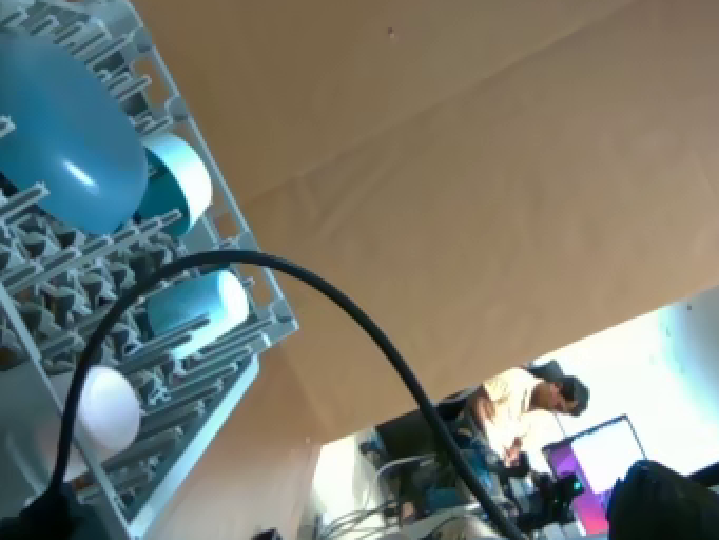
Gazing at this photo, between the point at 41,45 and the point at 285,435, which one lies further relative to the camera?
the point at 285,435

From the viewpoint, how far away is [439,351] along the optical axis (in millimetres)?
1060

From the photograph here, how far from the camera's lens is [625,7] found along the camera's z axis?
0.911 metres

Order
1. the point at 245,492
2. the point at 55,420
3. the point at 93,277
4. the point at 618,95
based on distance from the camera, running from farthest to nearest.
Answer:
the point at 618,95
the point at 245,492
the point at 93,277
the point at 55,420

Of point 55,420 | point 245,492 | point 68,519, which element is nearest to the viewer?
point 68,519

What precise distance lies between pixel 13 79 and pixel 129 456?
1.046 ft

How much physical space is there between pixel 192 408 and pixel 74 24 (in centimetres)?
44.1

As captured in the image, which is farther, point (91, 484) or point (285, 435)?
point (285, 435)

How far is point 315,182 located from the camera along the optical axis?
101.0cm

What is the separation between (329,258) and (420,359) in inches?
8.22

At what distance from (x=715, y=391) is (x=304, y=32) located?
347.3 cm

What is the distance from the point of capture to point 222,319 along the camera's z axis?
66.9 cm

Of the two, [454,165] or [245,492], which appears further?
[454,165]

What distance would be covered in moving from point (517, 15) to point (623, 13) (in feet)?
0.432

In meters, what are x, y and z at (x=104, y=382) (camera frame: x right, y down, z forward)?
(-0.163, 0.072, 0.425)

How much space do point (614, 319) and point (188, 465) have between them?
26.17 inches

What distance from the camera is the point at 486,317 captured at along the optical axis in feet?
3.410

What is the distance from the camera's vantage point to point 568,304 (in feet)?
3.349

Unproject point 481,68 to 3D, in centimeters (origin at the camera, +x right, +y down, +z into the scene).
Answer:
(16.4, -27.4, 94.7)

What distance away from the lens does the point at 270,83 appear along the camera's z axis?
3.210ft

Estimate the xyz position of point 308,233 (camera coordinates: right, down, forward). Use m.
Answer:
(-0.079, -0.056, 1.032)

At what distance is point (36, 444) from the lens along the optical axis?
391 millimetres

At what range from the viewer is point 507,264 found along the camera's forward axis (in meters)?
1.015
